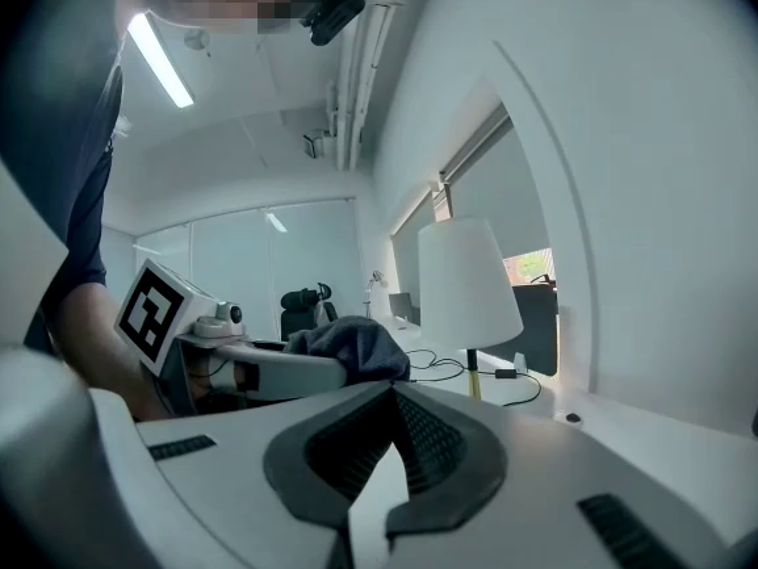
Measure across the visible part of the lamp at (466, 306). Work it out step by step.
True size ≈ 13.4 cm
Edges: (421, 321), (513, 292)
Apparent size = √((513 - 421)² + (321 - 292)²) = 96 px
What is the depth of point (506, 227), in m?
0.80
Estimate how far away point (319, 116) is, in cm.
210.3
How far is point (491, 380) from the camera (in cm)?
51.2
